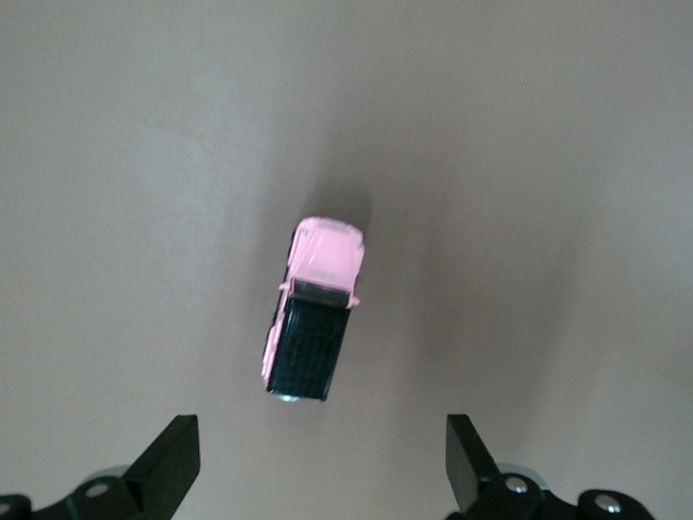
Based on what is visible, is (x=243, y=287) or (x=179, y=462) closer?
(x=179, y=462)

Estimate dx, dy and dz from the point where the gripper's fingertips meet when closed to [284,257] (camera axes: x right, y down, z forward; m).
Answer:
(-0.039, -0.068, 0.153)

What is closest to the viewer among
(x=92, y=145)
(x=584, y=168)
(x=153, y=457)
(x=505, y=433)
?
(x=153, y=457)

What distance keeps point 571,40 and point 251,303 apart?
31.7 centimetres

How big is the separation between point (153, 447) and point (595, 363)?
0.383m

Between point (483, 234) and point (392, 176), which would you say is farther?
point (483, 234)

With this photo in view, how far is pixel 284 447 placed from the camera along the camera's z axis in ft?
1.144

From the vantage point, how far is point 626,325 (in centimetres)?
37.8

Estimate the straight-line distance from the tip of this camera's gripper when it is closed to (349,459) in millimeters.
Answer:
223

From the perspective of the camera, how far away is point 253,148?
298 mm

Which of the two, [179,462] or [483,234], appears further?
[483,234]

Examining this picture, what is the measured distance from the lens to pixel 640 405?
399mm

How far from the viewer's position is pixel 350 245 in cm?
29.3

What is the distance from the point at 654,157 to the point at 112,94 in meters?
0.421

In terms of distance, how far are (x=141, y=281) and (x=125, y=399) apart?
95 millimetres

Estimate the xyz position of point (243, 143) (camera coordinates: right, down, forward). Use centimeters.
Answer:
(-7.5, -8.6, 29.6)

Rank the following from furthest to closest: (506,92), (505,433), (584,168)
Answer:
(505,433)
(584,168)
(506,92)

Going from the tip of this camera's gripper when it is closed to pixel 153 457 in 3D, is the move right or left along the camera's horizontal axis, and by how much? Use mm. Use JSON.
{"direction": "left", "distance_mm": 47}

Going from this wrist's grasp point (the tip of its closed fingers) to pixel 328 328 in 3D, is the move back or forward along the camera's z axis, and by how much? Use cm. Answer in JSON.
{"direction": "forward", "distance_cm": 12.0}

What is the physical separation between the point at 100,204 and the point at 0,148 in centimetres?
6.7

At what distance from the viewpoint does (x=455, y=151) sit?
1.054ft

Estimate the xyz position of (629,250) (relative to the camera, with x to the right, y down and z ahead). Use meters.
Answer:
(0.244, -0.012, 0.363)

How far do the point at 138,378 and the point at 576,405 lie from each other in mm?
381

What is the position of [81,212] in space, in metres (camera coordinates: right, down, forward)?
(-0.186, -0.036, 0.288)

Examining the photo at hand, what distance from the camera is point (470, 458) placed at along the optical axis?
11.8 centimetres

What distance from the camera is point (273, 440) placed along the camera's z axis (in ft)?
1.135

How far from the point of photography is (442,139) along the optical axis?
318 millimetres
